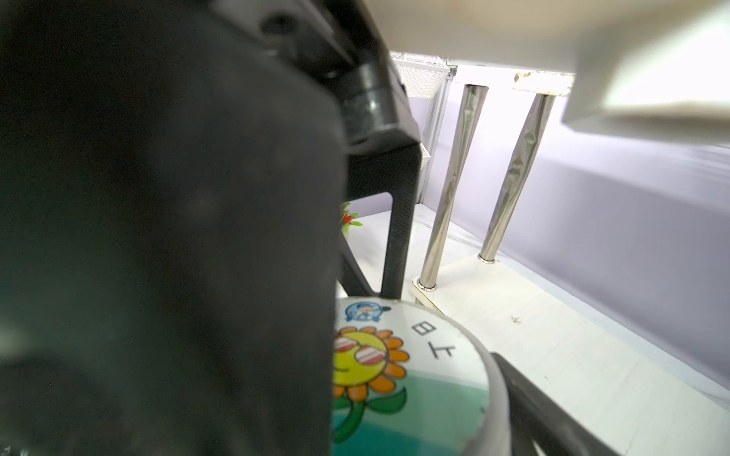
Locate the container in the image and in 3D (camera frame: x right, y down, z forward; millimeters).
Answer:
(407, 374), at (13, 39, 71)

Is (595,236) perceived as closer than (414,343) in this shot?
No

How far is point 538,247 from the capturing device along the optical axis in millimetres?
599

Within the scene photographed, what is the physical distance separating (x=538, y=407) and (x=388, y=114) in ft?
0.264

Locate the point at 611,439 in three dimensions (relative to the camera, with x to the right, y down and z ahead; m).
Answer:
(0.244, 0.197, 0.248)

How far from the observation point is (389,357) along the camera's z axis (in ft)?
0.254

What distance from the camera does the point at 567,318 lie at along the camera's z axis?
1.242 ft

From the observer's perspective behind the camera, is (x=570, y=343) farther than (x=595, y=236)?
No

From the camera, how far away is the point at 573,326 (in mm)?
366

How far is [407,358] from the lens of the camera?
0.077m

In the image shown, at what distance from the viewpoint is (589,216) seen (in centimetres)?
50.9

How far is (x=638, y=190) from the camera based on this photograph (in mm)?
446

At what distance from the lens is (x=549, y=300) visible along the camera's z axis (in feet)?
1.341

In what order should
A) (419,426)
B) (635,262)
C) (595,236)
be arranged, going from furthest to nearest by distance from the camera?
1. (595,236)
2. (635,262)
3. (419,426)

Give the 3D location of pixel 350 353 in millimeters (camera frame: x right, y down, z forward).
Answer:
(-3, 38, 79)

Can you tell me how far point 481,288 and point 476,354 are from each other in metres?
0.378

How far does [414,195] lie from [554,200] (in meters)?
0.600
